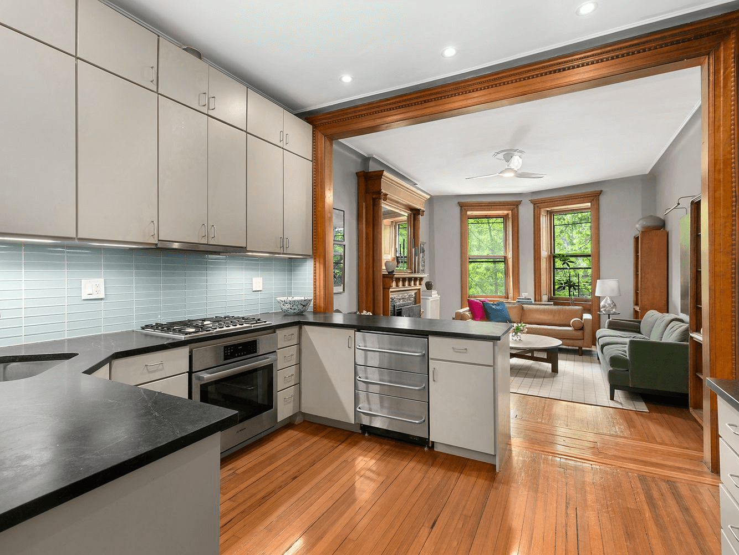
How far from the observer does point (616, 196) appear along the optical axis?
6.43 metres

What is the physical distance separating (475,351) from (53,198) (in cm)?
242

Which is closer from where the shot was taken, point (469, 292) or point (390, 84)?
point (390, 84)

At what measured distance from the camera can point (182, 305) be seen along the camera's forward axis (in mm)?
2815

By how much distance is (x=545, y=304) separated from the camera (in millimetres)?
6701

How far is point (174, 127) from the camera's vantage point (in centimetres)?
239

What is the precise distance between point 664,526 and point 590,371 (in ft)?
11.2

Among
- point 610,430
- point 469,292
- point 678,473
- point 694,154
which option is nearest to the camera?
point 678,473

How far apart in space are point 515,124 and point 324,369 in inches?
122

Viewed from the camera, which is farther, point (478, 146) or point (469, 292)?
point (469, 292)

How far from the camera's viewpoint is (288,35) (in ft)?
8.35

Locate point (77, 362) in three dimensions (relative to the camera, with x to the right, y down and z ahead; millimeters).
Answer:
(-1205, 351, 1586)

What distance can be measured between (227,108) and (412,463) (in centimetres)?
273

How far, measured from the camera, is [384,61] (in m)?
2.87

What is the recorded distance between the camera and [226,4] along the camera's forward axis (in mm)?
2255

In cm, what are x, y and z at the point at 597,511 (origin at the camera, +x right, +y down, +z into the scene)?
(118, 121, 204)

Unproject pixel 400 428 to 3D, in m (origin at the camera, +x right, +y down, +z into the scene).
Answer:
(0.22, 1.07, 2.77)

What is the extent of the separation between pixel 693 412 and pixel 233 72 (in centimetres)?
474

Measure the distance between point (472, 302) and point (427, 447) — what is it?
396 centimetres

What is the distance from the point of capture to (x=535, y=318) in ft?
21.5

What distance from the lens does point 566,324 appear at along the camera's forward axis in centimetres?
632

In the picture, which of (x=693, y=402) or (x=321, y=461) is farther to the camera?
(x=693, y=402)

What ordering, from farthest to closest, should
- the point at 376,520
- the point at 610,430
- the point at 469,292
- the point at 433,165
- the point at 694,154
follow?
the point at 469,292
the point at 433,165
the point at 694,154
the point at 610,430
the point at 376,520
